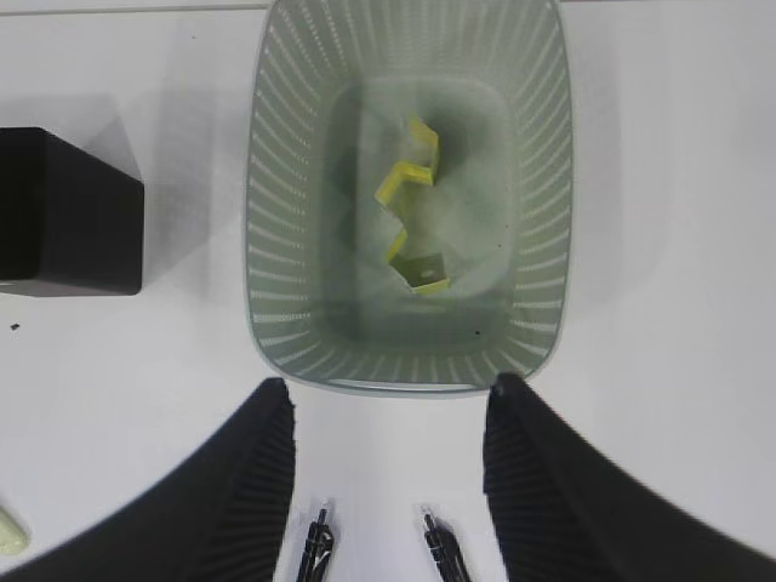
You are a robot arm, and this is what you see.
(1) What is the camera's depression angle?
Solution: about 84°
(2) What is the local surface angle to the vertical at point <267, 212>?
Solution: about 8°
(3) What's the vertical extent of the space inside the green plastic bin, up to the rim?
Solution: about 86 mm
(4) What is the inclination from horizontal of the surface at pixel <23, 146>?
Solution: about 1°
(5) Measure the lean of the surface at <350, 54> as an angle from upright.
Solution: about 16°
